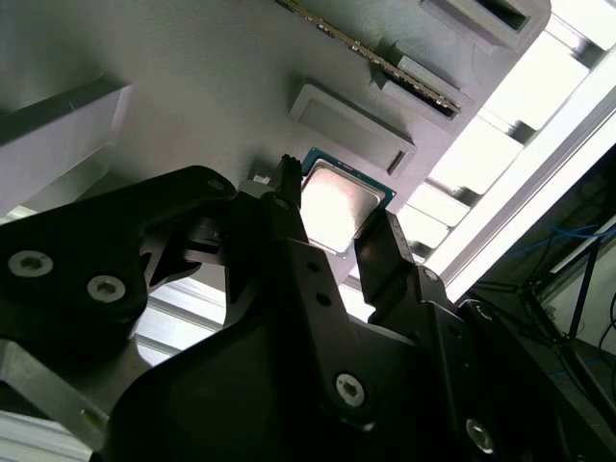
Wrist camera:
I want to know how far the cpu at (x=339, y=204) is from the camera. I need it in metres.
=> Estimated at 0.153 metres.
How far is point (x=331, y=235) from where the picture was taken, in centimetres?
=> 15.9 centimetres.
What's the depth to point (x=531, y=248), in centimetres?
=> That's 122.2 centimetres.
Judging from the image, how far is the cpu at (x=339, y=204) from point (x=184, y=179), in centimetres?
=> 6.5 centimetres or so.
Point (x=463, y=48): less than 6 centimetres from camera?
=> No.
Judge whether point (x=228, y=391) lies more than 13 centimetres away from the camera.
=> No.
